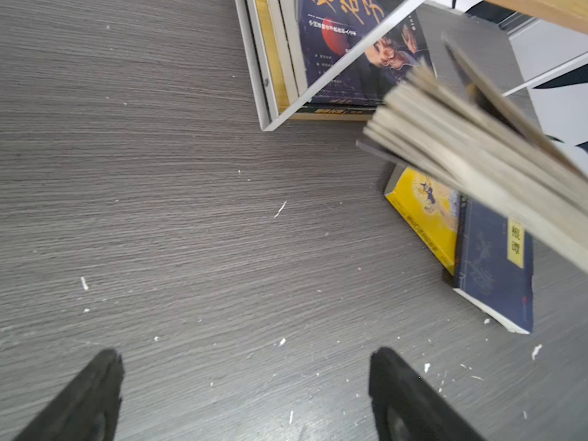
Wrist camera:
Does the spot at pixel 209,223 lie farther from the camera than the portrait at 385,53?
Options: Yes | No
No
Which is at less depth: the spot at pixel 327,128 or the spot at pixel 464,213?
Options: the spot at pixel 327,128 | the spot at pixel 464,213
the spot at pixel 327,128
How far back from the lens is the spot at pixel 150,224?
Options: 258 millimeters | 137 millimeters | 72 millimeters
258 millimeters
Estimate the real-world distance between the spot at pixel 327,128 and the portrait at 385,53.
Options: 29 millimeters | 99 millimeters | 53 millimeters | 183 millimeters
99 millimeters
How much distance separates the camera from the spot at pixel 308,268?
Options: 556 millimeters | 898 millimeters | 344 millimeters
344 millimeters
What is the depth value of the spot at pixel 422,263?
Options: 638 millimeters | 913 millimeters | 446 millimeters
446 millimeters
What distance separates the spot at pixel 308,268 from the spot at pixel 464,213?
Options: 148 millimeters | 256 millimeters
256 millimeters
